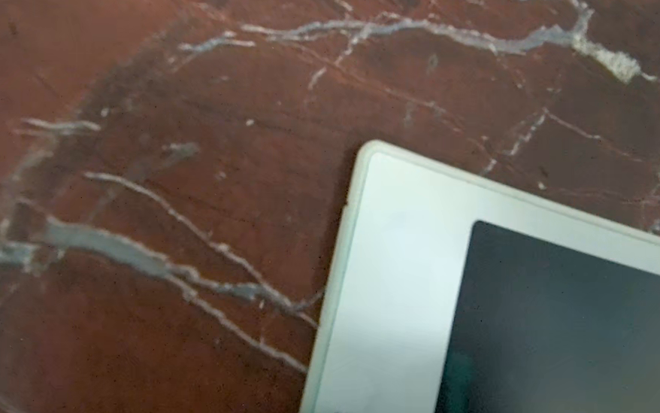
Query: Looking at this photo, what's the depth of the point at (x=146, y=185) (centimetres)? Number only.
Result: 9.0
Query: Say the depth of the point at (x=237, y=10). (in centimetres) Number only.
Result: 9.1
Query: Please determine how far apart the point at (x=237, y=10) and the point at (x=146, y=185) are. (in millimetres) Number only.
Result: 35
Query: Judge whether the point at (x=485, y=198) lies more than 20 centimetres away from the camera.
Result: No.
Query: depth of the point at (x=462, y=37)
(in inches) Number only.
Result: 4.2
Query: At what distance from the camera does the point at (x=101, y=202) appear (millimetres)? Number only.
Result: 88
